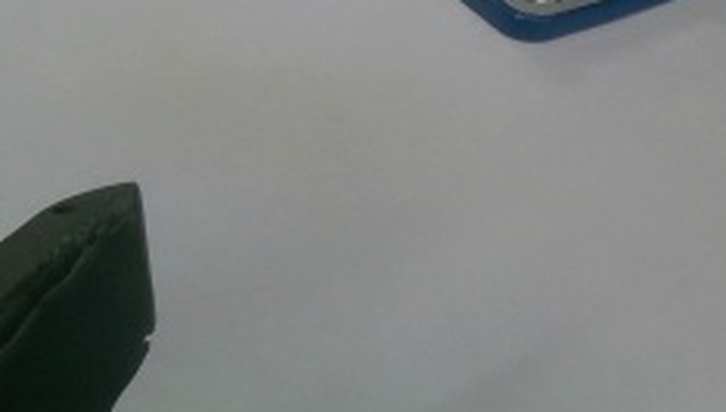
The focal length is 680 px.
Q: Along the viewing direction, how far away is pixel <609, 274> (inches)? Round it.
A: Approx. 8 inches
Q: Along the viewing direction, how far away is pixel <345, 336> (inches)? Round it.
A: Approx. 7 inches
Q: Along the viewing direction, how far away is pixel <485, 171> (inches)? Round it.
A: Approx. 9 inches
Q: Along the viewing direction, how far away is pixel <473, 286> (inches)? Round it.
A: Approx. 7 inches
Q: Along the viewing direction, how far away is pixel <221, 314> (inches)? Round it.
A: Approx. 7 inches
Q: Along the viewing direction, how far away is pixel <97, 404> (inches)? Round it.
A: Approx. 3 inches
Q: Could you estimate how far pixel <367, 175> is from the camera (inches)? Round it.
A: Approx. 9 inches
